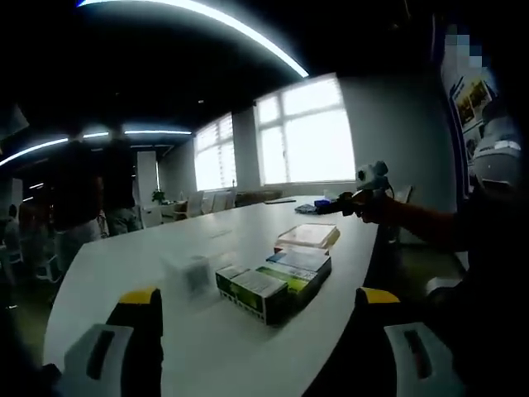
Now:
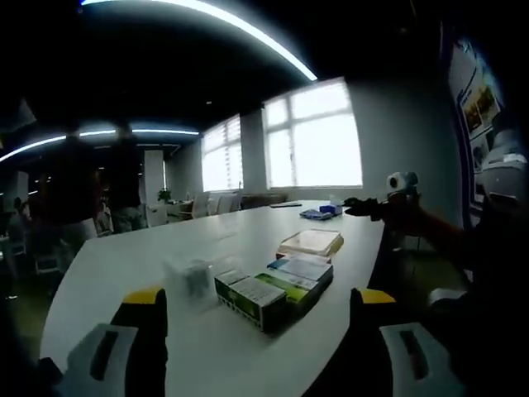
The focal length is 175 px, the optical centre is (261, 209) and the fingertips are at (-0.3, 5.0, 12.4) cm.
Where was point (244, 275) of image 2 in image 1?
[244, 268]
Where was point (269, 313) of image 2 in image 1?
[271, 305]
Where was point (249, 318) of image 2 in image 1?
[251, 311]
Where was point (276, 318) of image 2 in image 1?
[279, 309]
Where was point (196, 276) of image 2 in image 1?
[196, 272]
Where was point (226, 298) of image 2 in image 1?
[228, 292]
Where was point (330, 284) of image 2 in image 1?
[329, 274]
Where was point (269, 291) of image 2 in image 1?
[270, 283]
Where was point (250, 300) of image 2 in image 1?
[252, 292]
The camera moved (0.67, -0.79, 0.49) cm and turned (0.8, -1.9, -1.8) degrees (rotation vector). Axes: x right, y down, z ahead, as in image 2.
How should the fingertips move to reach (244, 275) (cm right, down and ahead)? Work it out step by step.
Same point in image 1: (244, 268)
Lens distortion: small
With the camera's turn undone = (244, 268) rotated by (-0.8, 1.9, 1.8) degrees = (248, 270)
Parallax in y = 270 − 275 = -5 px, too small to triangulate
Depth ≈ 29.7 cm
Right of the camera ≈ -3.1 cm
Down from the camera ≈ 11.7 cm
From the fingertips = (right, down, depth) − fingertips = (-3.1, 11.7, 29.7) − (-0.3, 5.0, 12.4) = (-2.8, 6.7, 17.3) cm
Between the fingers? no
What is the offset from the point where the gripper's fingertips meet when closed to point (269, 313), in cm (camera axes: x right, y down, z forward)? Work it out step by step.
Same point in image 1: (271, 305)
Lens distortion: too large to triangulate
Depth ≈ 21.0 cm
Right of the camera ≈ 1.0 cm
Down from the camera ≈ 14.4 cm
From the fingertips = (right, down, depth) − fingertips = (1.0, 14.4, 21.0) − (-0.3, 5.0, 12.4) = (1.3, 9.4, 8.6) cm
Between the fingers? no
